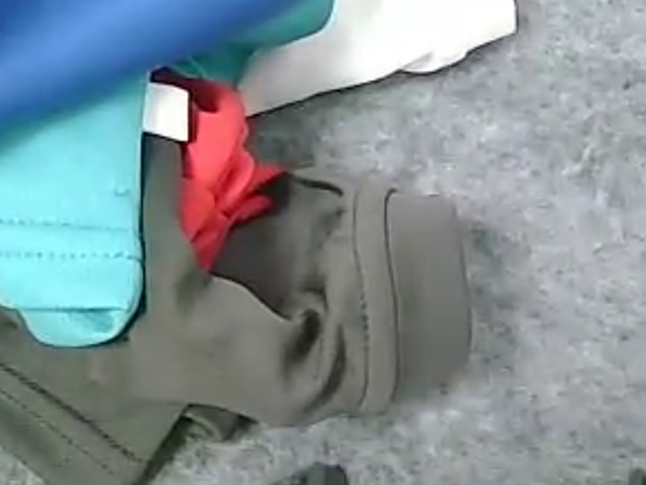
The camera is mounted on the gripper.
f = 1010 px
- Range to pixel (x=251, y=79)? A rough figure will do.
- around 324mm
- is pixel (x=542, y=401) behind pixel (x=492, y=43) depth-wise
Yes or no?
- no
- how far away is pixel (x=501, y=293) from the camera in this shot
A rough figure will do.
- around 281mm
- Report the point-to-point distance between pixel (x=501, y=293) and pixel (x=331, y=88). A rough figure will do.
- around 88mm
- please estimate depth for pixel (x=410, y=432)
A rough figure will do.
- around 260mm
- Work out whether pixel (x=331, y=88) or pixel (x=220, y=289) is the more distant one.
- pixel (x=331, y=88)
- what is distance between pixel (x=251, y=79) and pixel (x=492, y=43)
A rough figure will do.
- around 79mm
